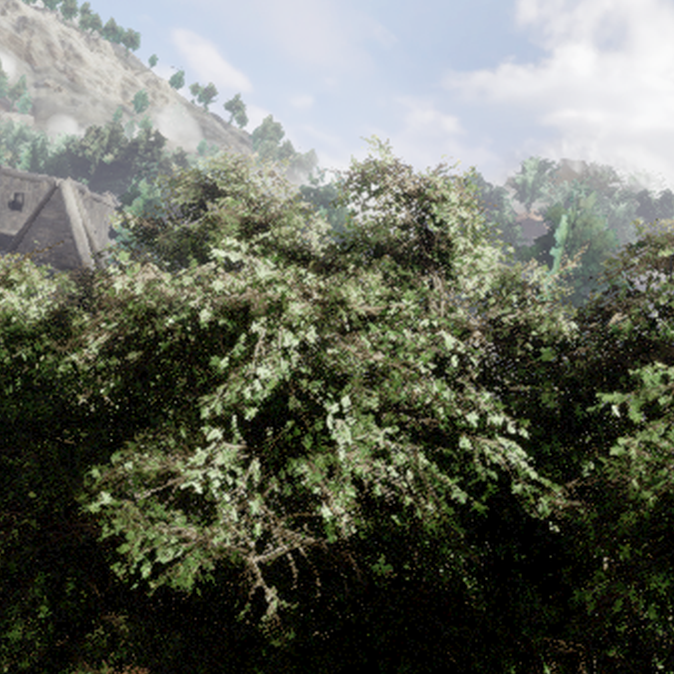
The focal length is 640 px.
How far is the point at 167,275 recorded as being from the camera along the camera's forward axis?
440 cm

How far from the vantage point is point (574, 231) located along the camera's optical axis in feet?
86.7

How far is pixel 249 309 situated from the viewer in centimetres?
481

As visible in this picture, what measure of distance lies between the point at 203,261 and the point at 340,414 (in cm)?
986

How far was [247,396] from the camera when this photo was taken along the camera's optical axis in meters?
3.77

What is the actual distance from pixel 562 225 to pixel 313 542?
2427cm

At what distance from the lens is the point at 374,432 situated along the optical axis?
13.7ft

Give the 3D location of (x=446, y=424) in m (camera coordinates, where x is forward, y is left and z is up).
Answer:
(4.50, -0.74, -0.55)

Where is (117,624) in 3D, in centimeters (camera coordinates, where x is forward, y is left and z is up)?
(439, 142, -182)

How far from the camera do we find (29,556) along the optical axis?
4436mm

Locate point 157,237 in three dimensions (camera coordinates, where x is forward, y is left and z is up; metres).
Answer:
(13.34, 3.81, 2.18)

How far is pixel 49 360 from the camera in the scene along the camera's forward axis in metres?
5.95

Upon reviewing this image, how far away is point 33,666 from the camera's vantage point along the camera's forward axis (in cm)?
414

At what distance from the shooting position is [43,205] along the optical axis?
22.4 metres
